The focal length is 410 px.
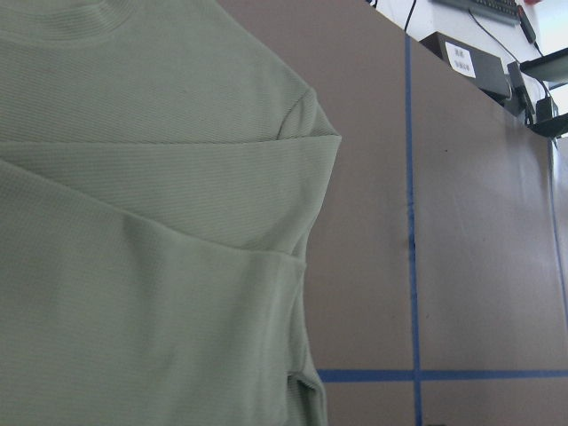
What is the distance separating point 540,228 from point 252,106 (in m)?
0.551

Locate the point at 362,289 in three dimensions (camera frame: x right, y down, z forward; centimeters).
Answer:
(7.0, 6.6, 36.9)

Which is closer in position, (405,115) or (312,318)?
(312,318)

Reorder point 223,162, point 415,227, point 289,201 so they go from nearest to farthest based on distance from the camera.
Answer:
point 223,162
point 289,201
point 415,227

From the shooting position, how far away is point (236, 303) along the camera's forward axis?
0.932 feet

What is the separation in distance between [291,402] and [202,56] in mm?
263

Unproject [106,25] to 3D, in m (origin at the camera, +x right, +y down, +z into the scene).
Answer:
(-0.116, -0.124, 0.269)

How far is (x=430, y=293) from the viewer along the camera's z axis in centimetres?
43.2

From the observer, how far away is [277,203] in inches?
12.67

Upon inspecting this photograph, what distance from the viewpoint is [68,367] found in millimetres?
213

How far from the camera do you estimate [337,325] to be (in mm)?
342

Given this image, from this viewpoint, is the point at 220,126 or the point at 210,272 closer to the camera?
the point at 210,272

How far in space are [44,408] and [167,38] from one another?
243 millimetres

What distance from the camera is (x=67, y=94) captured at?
24.4 cm

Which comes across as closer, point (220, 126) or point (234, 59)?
point (220, 126)

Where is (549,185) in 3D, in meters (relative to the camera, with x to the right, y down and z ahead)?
(0.462, -0.053, 0.717)

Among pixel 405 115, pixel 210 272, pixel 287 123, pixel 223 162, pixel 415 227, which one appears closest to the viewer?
pixel 210 272

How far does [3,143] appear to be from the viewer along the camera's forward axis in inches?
8.58

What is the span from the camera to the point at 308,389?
0.301 m

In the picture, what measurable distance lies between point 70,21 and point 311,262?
0.779 feet

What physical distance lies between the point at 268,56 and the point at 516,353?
469 mm

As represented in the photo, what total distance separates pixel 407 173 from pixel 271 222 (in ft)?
0.674

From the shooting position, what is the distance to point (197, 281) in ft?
0.885
